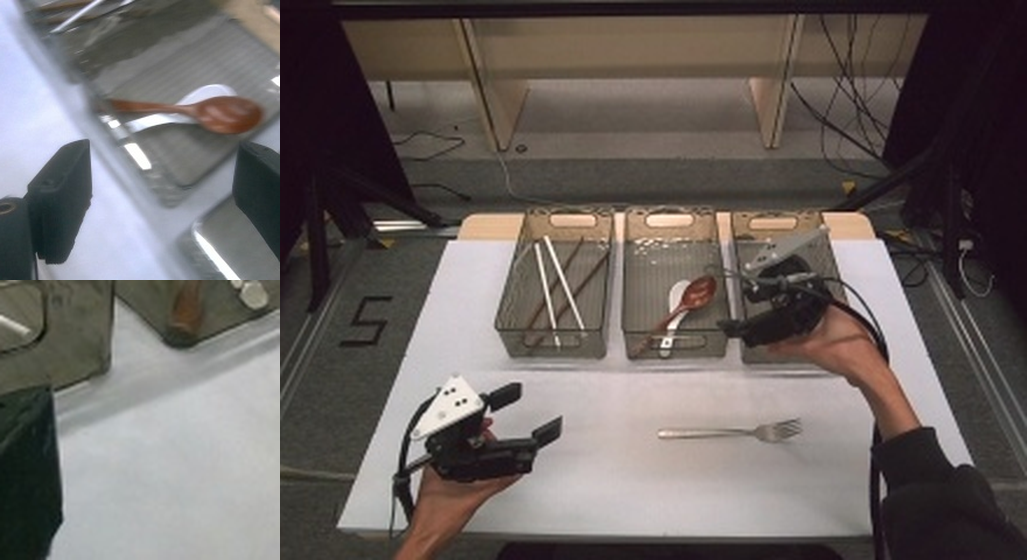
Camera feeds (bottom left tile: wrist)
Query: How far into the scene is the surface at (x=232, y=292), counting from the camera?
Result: about 11.0 inches
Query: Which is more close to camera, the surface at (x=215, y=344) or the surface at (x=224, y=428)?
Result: the surface at (x=224, y=428)
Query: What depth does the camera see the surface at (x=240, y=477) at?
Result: about 9.3 inches
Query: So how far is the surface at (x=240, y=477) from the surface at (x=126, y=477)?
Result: about 1.8 inches
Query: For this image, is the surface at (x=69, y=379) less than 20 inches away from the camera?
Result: yep
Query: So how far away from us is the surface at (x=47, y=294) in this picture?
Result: about 8.8 inches
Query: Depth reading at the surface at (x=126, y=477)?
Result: about 9.2 inches
